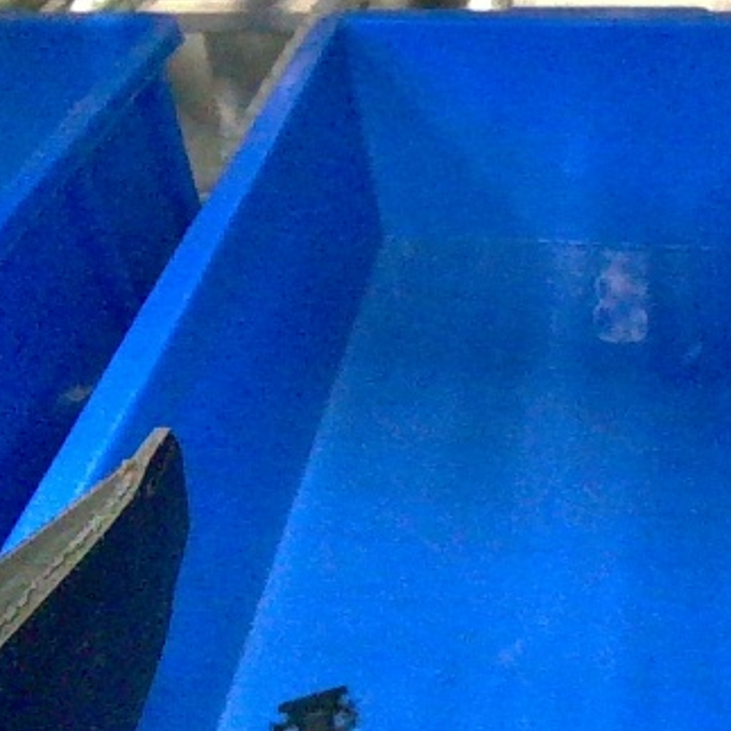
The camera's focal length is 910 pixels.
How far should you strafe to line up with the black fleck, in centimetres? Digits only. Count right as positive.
-7.7

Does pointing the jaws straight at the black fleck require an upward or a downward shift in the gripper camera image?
down

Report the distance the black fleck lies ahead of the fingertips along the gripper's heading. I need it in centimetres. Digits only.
16.7

